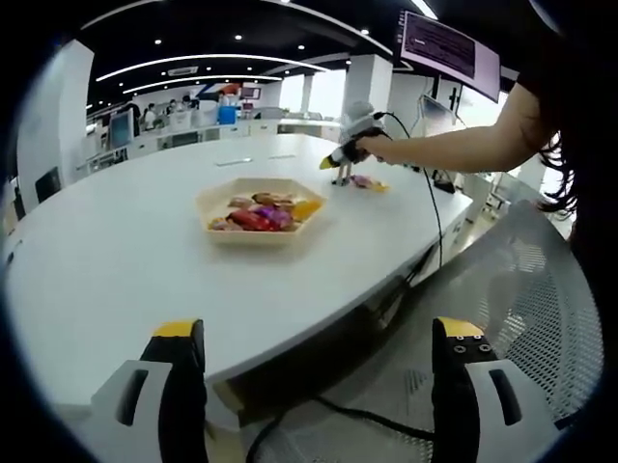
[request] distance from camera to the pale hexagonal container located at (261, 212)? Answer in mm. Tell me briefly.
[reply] The camera is separated from the pale hexagonal container located at (261, 212) by 298 millimetres.
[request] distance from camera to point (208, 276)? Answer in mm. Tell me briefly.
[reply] The camera is separated from point (208, 276) by 209 millimetres.
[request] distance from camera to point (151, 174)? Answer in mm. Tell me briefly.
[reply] The camera is separated from point (151, 174) by 496 millimetres.
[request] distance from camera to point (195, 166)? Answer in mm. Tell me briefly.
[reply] The camera is separated from point (195, 166) by 555 millimetres.
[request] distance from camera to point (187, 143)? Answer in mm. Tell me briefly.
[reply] The camera is separated from point (187, 143) by 2593 millimetres.
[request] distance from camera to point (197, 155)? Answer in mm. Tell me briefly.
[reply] The camera is separated from point (197, 155) by 680 millimetres.
